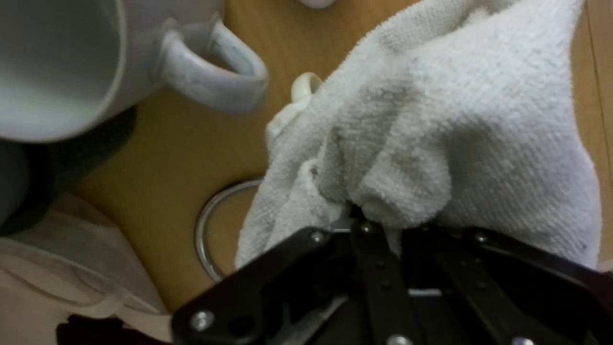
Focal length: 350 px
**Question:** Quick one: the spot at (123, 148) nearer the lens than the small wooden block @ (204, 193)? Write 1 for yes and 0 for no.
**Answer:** This photo doesn't show any small wooden block.

**Question:** Report the depth value at the spot at (210, 131). [centimetres] Roughly is fine.
**Answer:** approximately 24 cm

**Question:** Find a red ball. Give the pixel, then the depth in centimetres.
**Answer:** This image doesn't seem to have a red ball in it.

**Question:** What is the true 3D distance from the spot at (97, 92) to the spot at (17, 153)? [centimetres] Roughly is fine.
**Answer:** approximately 4 cm

